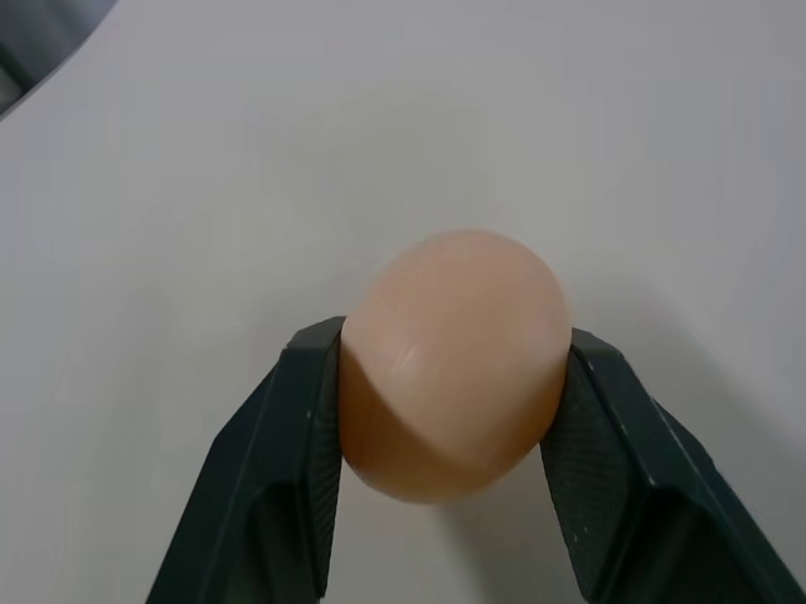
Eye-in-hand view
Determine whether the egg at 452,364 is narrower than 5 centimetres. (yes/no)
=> yes
